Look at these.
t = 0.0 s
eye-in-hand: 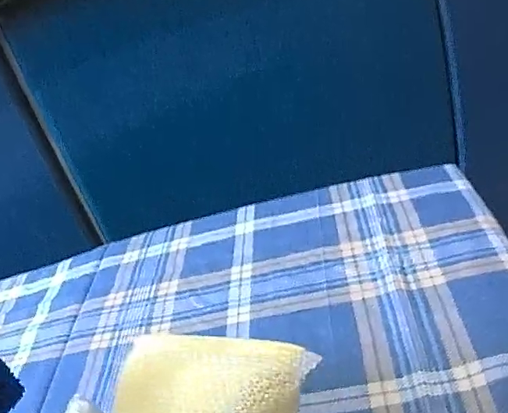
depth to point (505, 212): 25.4 inches
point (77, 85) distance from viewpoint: 18.6 inches
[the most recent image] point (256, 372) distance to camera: 5.0 inches
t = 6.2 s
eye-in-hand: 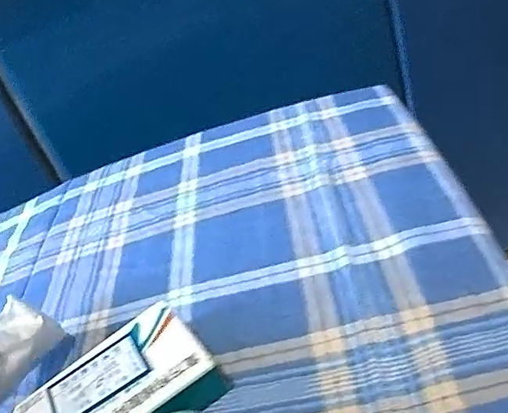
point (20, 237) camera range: 13.8 inches
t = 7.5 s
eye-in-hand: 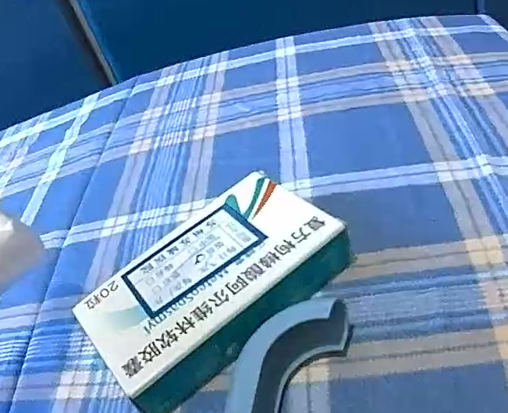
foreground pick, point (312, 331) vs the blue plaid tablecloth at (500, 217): point (312, 331)
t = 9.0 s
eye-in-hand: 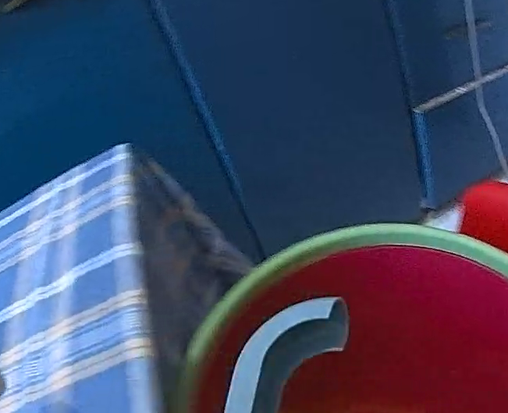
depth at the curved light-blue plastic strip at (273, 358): 5.1 inches
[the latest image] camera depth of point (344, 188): 35.0 inches
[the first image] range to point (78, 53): 18.1 inches
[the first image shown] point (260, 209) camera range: 13.5 inches
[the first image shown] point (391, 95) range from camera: 21.2 inches
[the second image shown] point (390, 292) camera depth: 7.8 inches
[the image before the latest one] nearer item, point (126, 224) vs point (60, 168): point (126, 224)
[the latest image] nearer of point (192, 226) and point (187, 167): point (192, 226)
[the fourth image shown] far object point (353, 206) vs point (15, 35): point (353, 206)
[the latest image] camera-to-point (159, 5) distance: 24.4 inches
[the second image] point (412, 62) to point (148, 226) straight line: 18.5 inches
